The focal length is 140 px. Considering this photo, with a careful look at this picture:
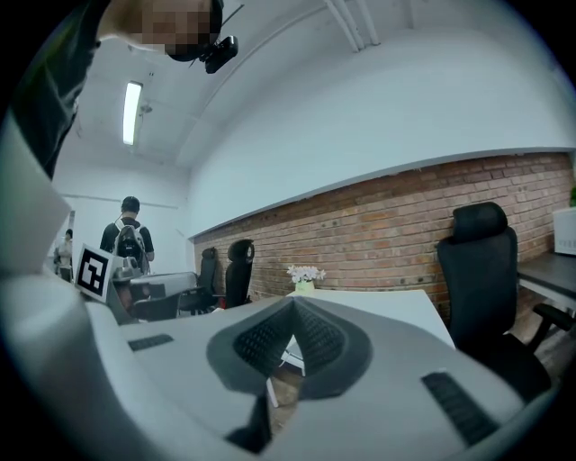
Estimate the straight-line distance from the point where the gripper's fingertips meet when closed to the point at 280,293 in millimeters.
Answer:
1185

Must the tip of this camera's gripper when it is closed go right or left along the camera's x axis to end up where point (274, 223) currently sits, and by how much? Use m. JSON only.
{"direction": "left", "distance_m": 0.155}

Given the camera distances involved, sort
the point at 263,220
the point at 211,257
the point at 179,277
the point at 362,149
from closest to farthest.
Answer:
the point at 179,277 → the point at 362,149 → the point at 263,220 → the point at 211,257

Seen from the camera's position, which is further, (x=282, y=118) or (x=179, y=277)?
(x=282, y=118)

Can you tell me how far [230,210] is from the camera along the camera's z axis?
146.9cm

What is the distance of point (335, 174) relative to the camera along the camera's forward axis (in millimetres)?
798

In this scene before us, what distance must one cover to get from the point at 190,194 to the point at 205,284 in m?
2.244

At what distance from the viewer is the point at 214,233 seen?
1996 mm

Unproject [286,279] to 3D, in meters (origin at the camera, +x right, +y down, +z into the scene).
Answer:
(-0.049, 0.438, 1.128)

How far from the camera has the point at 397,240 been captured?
2.255 feet

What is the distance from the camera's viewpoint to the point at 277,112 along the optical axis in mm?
1152

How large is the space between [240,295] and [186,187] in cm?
350.1

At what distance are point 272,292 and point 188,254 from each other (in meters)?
2.637

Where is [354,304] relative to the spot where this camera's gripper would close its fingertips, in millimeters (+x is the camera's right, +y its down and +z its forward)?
(316, 327, 487)

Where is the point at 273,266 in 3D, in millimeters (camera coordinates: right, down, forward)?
(-179, 354, 1226)

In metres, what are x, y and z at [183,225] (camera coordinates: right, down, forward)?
(-2.615, -0.080, 2.735)

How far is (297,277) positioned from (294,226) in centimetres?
44.0

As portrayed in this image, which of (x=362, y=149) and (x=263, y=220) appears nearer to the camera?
(x=362, y=149)

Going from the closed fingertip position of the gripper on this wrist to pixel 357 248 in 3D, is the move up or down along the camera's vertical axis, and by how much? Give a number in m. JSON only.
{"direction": "down", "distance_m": 0.071}

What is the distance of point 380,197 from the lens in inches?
29.85

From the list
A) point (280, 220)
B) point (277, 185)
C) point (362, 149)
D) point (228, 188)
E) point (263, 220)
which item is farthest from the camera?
point (228, 188)

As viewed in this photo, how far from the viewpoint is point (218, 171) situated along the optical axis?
180.8 centimetres

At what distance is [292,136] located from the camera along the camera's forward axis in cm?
102.0

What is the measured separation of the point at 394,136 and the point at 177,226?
392.7 centimetres

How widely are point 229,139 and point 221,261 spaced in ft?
5.989

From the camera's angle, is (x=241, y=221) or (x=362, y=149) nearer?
(x=362, y=149)

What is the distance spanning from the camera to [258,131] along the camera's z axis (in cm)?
129.7
